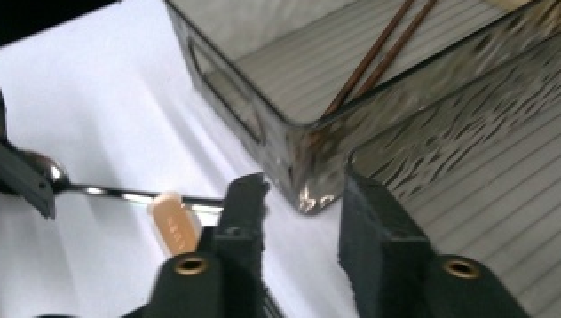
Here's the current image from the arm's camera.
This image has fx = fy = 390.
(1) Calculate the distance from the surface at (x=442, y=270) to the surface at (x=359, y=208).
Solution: 0.025 meters
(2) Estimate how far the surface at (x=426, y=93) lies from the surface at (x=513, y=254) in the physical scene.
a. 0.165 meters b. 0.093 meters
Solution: b
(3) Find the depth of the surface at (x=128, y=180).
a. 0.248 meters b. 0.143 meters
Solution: a
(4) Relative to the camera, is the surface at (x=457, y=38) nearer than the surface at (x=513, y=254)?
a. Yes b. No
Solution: b
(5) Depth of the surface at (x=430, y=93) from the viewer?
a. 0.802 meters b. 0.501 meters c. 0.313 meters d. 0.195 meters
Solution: d
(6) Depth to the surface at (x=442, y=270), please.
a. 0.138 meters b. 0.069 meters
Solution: b
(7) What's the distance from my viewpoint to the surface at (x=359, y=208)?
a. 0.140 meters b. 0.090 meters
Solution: b
